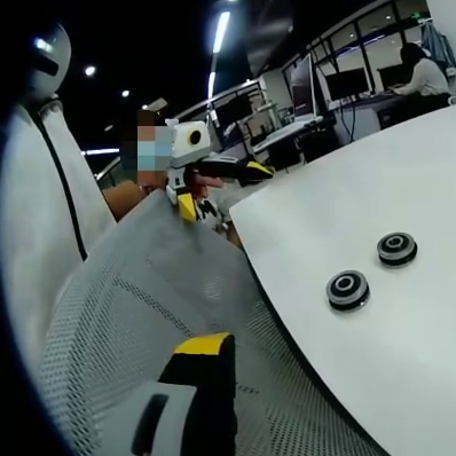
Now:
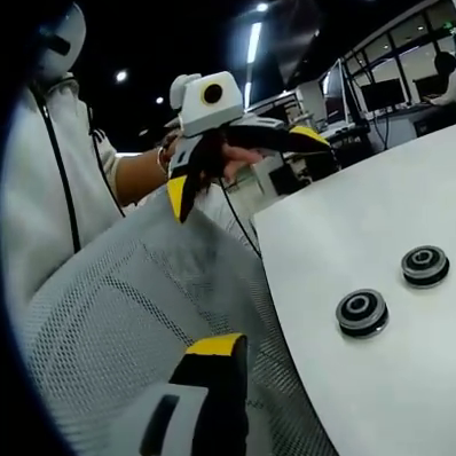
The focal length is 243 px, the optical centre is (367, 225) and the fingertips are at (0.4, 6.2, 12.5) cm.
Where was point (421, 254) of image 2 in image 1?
[393, 240]
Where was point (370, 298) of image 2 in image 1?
[355, 278]
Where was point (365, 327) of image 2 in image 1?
[351, 302]
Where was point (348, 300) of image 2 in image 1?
[336, 280]
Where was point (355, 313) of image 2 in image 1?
[342, 290]
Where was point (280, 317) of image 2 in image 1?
[272, 300]
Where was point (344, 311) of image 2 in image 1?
[333, 288]
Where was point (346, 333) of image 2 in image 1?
[335, 308]
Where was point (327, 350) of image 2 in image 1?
[320, 323]
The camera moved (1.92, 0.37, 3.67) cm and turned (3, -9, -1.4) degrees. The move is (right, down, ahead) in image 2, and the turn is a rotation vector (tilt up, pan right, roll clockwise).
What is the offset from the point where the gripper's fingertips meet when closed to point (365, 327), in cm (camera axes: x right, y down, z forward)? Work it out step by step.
Same point in image 1: (351, 302)
Lens distortion: small
With the camera's turn undone = (351, 302) rotated by (-3, 9, 1.4) degrees = (387, 316)
Shift in x = 387 - 365 = 22 px
Pixels from centre = 387 - 367 = 20 px
Depth = (focal length × move right - pixels from centre × move ahead) / shift = (243 × 1.92 - 20 × 3.67) / 22 = (466.56 - 73.4) / 22 = 393.16 / 22 = 17.9 cm
Right of the camera ≈ -0.1 cm
Down from the camera ≈ 8.0 cm
Offset = (right, down, depth) - fingertips = (-0.1, 8.0, 17.9) - (0.4, 6.2, 12.5) = (-0.5, 1.8, 5.4) cm
Would closing now pinch that exact spot? no
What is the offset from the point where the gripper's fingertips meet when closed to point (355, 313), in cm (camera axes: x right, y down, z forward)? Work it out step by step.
Same point in image 1: (342, 290)
Lens distortion: small
With the camera's turn undone = (342, 290) rotated by (-3, 9, 1.4) degrees = (378, 303)
Shift in x = 378 - 355 = 23 px
Pixels from centre = 378 - 367 = 11 px
Depth = (focal length × move right - pixels from centre × move ahead) / shift = (243 × 1.92 - 11 × 3.67) / 23 = (466.56 - 40.37) / 23 = 426.19 / 23 = 18.5 cm
Right of the camera ≈ -0.9 cm
Down from the camera ≈ 7.0 cm
Offset = (right, down, depth) - fingertips = (-0.9, 7.0, 18.5) - (0.4, 6.2, 12.5) = (-1.3, 0.8, 6.0) cm
Would closing now pinch that exact spot? no
